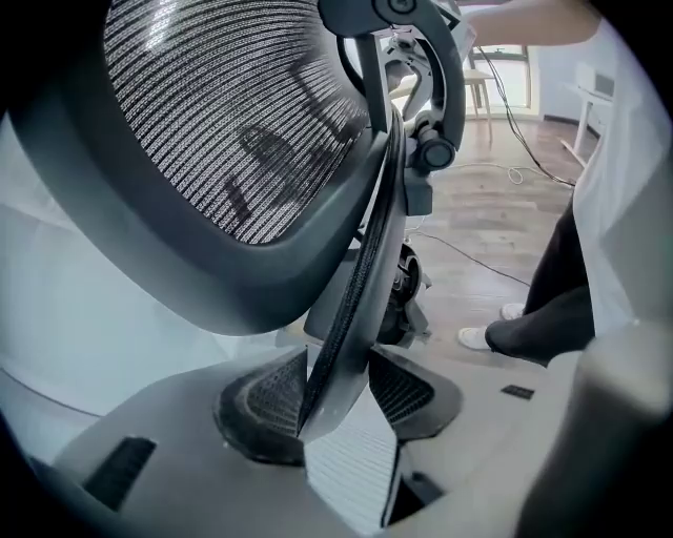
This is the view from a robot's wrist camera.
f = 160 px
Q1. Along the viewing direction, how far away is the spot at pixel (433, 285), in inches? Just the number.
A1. 39.6

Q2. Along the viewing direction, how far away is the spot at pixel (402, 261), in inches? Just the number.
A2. 14.8

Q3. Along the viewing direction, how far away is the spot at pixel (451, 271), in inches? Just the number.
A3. 38.3

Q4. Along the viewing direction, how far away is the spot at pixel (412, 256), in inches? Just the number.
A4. 15.0

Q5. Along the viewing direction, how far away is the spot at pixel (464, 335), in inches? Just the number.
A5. 30.2

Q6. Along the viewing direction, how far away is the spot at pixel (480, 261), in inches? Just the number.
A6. 35.0

